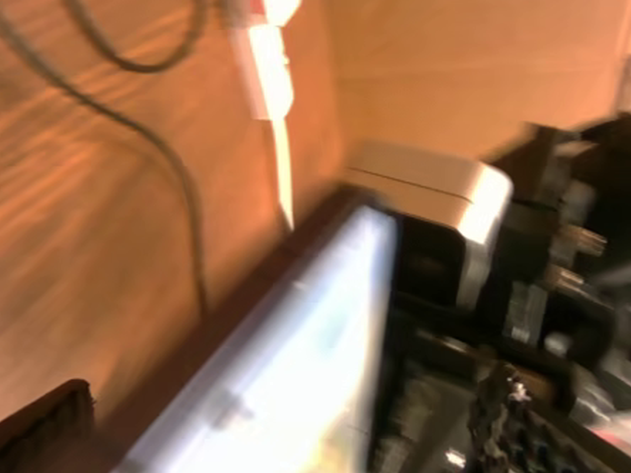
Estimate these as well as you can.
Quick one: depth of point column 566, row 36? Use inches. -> 27.8 inches
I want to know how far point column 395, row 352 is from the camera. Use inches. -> 6.2 inches
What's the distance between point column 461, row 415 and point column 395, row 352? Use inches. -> 1.1 inches
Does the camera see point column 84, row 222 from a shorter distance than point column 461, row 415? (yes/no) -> No
